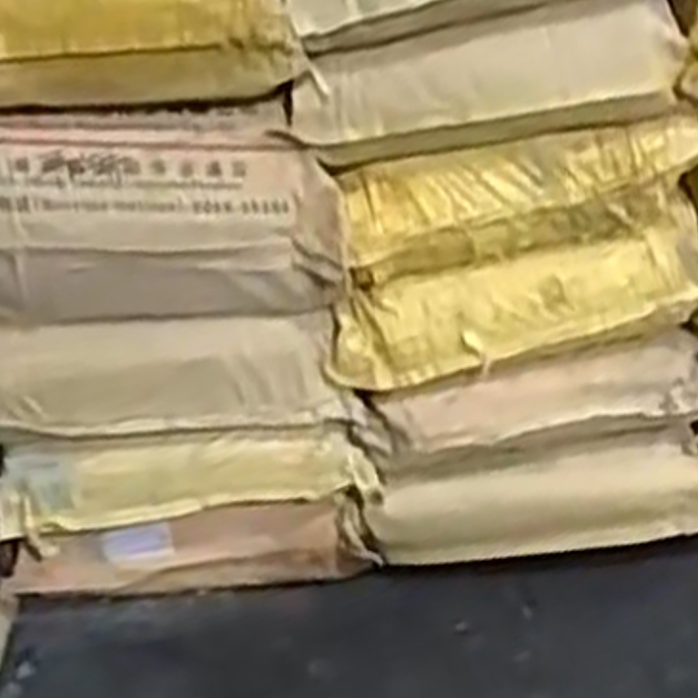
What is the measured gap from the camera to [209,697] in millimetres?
1410

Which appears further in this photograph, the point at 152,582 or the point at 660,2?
the point at 152,582

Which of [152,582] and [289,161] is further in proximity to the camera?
[152,582]

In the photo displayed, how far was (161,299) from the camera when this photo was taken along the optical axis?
139.6 centimetres

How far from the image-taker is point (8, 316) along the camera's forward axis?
140.6cm

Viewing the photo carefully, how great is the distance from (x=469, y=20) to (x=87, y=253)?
0.444 metres

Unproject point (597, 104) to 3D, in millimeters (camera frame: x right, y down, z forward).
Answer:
(248, -244, 1311)

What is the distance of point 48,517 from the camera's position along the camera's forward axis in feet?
4.822

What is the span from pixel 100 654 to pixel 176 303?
401 millimetres

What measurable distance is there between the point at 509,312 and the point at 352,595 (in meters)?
0.370

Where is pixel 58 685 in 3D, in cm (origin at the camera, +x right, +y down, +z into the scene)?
(-31.1, 36.2, 146.3)

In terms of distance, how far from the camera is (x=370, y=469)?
4.826 ft

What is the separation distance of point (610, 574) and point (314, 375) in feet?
1.314

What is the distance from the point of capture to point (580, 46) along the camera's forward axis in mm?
1289

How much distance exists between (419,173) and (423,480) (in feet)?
1.156

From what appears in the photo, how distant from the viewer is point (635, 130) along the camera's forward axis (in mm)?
1316

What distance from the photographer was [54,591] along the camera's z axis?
5.085ft

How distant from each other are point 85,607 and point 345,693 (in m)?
0.339

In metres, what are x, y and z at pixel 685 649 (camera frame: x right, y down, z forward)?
(0.352, 0.314, 1.373)

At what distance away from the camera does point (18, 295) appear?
138.8cm
